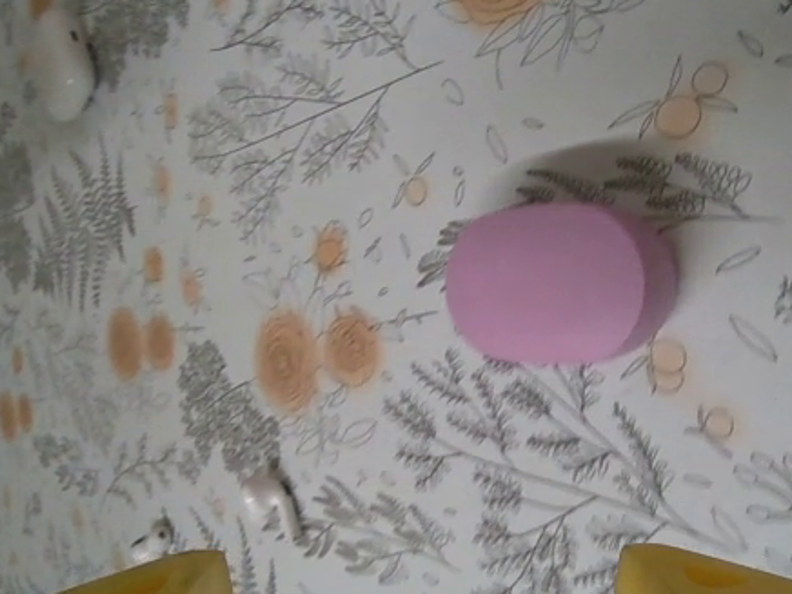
Q: Which side of the image has the white case located at (60, 62) in it, right or left?
A: left
Q: If the white case located at (60, 62) slid sideways at a constant speed, which way, right or left, would get it out of the photo later?
A: right
